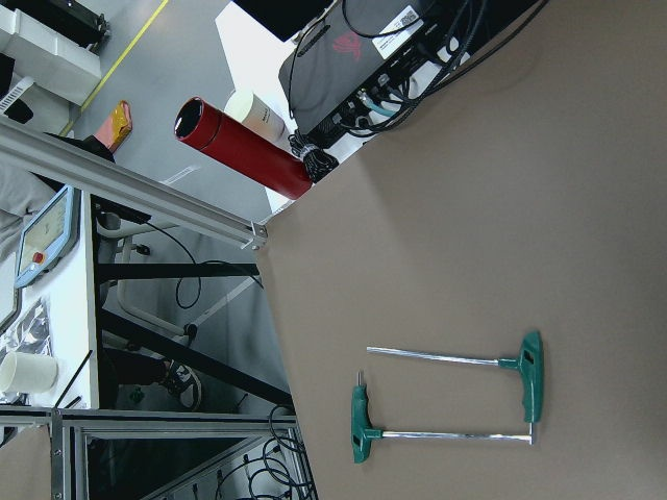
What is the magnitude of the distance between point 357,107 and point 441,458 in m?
0.495

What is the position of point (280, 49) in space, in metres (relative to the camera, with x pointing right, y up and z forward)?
(-0.102, 0.392, 0.933)

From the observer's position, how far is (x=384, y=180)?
2.033ft

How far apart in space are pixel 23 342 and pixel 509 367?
4.342 feet

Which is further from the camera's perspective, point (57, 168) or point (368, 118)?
point (368, 118)

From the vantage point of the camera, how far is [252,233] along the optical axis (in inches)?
27.33

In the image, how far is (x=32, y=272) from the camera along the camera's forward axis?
1.303 meters

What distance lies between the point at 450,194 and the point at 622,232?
0.181 m

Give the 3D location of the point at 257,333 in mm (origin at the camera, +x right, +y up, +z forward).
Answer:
(-279, -298, 1782)

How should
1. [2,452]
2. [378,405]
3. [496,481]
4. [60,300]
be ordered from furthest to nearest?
1. [60,300]
2. [2,452]
3. [378,405]
4. [496,481]

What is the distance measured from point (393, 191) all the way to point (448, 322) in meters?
0.182

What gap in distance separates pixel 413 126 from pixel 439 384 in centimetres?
31.7

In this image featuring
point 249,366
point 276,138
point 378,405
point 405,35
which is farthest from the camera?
point 249,366

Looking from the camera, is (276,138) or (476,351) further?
(276,138)

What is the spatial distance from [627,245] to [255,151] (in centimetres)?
49.1

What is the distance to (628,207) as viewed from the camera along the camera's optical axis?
0.440 m

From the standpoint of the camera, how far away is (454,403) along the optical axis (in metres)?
0.489

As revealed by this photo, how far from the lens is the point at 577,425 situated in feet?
1.375

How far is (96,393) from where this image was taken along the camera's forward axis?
1.052 metres

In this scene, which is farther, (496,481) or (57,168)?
(57,168)

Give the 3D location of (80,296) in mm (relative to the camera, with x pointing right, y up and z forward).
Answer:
(-615, -106, 1178)

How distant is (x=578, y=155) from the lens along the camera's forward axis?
48.0 cm

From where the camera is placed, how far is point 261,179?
75.4 centimetres
